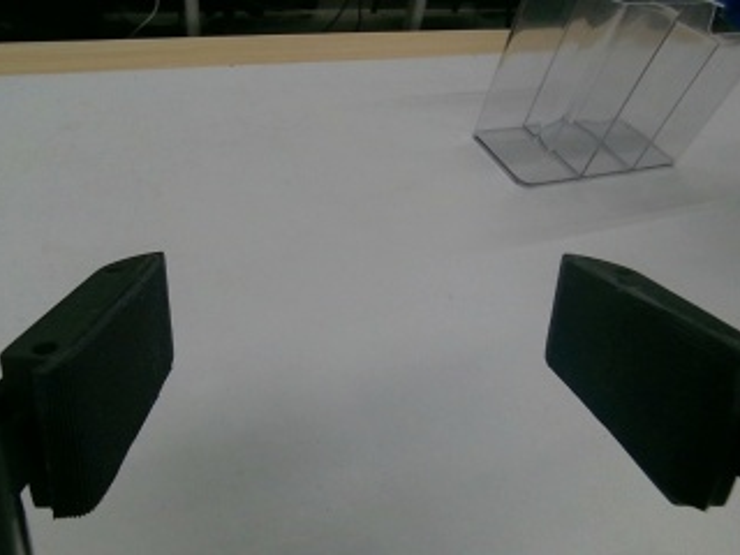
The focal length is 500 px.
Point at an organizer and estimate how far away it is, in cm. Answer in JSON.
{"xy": [618, 72], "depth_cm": 24.7}
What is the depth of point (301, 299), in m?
0.21
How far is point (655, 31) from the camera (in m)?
0.23
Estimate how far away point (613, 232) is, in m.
0.27
